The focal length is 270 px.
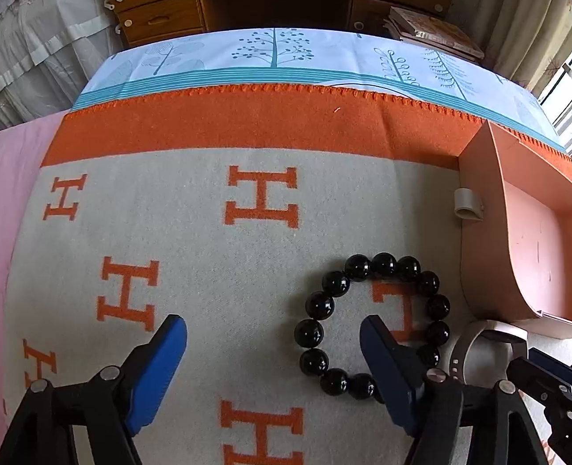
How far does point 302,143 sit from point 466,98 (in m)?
0.209

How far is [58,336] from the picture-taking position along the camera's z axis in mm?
130

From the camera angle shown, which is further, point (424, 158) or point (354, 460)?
point (424, 158)

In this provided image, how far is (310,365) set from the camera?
0.125 metres

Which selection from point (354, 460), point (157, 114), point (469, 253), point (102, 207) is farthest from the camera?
point (157, 114)

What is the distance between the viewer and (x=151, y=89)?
217 millimetres

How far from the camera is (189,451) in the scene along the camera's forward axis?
11.0 centimetres

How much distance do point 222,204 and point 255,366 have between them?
0.323ft

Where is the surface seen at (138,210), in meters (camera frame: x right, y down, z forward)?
(-0.100, -0.016, 0.166)

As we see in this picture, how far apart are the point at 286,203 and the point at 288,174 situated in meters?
0.022

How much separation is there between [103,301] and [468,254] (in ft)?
0.780

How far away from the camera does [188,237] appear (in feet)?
0.520

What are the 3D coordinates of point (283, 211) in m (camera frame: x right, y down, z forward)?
(-0.001, -0.012, 0.165)

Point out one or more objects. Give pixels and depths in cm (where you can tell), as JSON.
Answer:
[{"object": "small white clip", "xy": [468, 204], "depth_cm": 13.6}, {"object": "blanket", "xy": [192, 249], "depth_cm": 15.6}, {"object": "black bead bracelet", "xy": [309, 333]}, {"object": "pink box", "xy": [488, 231], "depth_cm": 12.9}]

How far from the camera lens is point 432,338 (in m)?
0.131

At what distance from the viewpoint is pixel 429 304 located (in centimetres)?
14.1

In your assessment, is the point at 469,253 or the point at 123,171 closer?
the point at 469,253

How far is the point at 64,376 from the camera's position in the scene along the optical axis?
12.0 centimetres
